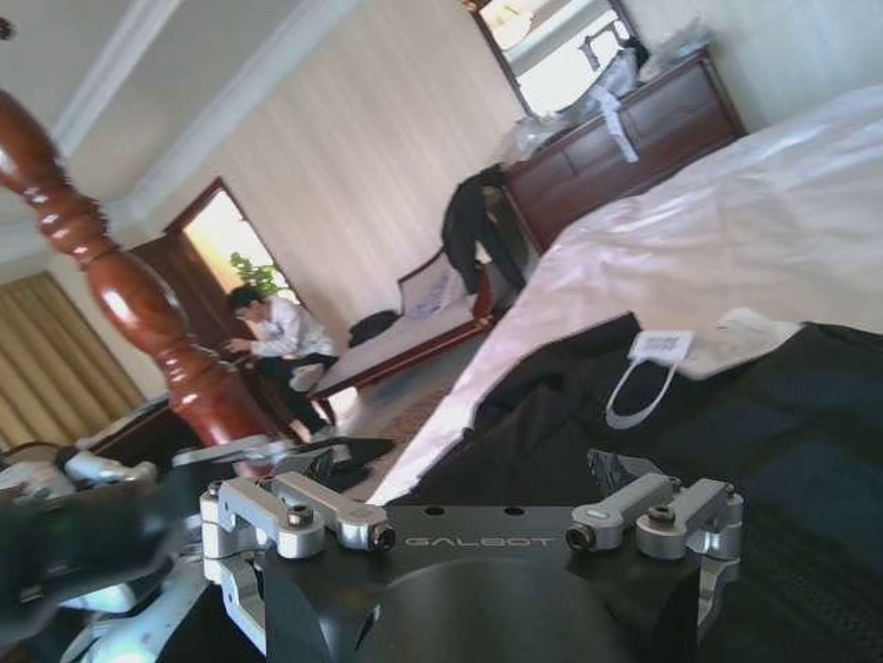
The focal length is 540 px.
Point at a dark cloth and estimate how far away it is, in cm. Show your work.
Location: (369, 328)
Opposite edges: (350, 337), (397, 313)
Apparent size = √((397 − 350)² + (337 − 313)²) = 53 px
True size ≈ 41.5 cm
Depth = focal length × true size ÷ apparent size = 540 × 41.5 ÷ 53 = 422.8 cm
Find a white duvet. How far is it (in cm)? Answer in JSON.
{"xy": [767, 227], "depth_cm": 66.0}
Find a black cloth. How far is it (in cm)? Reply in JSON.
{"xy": [467, 227], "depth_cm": 283.9}
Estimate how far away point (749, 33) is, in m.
2.72
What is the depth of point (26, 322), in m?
4.51
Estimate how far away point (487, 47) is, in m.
3.22
